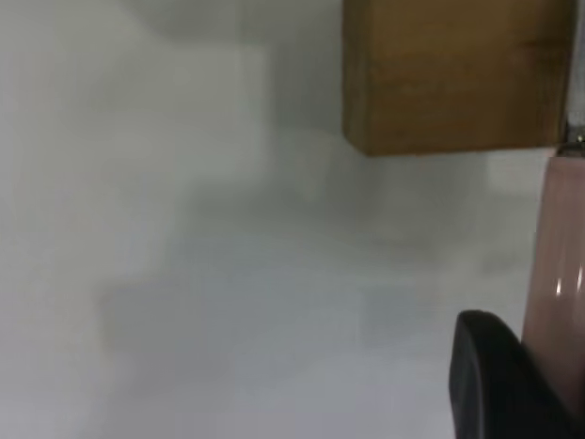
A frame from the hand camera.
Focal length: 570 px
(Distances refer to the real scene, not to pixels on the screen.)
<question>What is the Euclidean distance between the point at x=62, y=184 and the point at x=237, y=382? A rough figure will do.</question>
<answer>That's roughly 7 centimeters.</answer>
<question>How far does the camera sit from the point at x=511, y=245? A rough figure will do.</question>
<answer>Close to 15 centimeters.</answer>
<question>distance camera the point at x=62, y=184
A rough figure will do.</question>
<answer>About 13 centimeters.</answer>
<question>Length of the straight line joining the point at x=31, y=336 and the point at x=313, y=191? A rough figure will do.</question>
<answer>Roughly 8 centimeters in a straight line.</answer>
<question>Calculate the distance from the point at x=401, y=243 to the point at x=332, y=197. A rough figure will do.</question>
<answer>Around 2 centimeters.</answer>
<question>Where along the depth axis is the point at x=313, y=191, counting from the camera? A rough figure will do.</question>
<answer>That's 14 centimeters.</answer>
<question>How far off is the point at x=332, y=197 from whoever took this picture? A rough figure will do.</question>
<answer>Maybe 14 centimeters.</answer>
